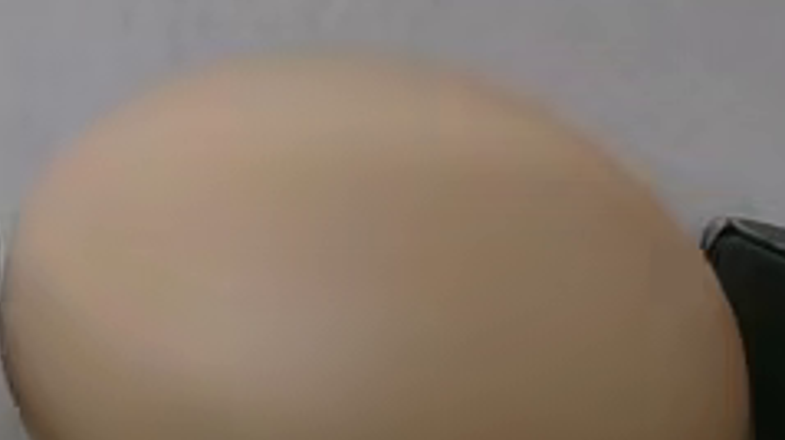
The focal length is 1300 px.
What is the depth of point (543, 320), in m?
0.078
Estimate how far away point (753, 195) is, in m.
0.105
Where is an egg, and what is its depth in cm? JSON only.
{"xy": [372, 359], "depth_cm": 7.7}
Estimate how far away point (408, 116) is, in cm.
8.7
